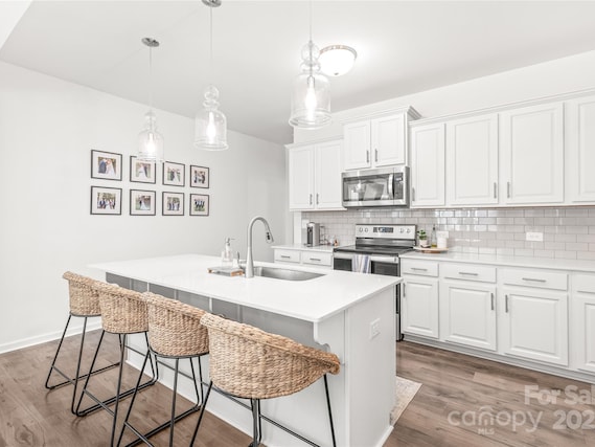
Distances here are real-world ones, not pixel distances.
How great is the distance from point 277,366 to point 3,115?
12.2ft

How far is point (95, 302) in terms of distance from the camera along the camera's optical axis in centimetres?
229

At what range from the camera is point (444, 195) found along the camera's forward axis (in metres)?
3.36

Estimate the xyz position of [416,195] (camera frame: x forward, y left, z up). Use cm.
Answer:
(355, -130, 31)

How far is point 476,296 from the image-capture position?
2909 millimetres

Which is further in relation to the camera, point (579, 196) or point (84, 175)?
point (84, 175)

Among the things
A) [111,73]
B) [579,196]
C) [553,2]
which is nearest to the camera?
[553,2]

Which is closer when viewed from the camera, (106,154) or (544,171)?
(544,171)

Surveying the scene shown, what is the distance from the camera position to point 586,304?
2.45 metres

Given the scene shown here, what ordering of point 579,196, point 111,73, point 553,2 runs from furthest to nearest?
point 111,73, point 579,196, point 553,2

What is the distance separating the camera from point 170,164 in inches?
178

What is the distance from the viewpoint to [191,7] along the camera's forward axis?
2.36 metres

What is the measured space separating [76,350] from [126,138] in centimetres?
244

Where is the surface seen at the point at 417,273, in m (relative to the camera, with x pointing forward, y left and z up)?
(3.22, -1.19, -0.50)

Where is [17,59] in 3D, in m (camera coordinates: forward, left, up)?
(3.10, 2.67, 1.56)

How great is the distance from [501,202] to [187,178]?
3929mm

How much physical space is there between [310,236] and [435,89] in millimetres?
2341

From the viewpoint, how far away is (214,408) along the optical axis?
83.4 inches

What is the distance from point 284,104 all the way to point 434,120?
1.88 metres

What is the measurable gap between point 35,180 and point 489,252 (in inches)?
186

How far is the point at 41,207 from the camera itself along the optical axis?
11.1ft

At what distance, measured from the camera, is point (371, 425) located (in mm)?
1762

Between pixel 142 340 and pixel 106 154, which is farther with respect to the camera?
pixel 106 154
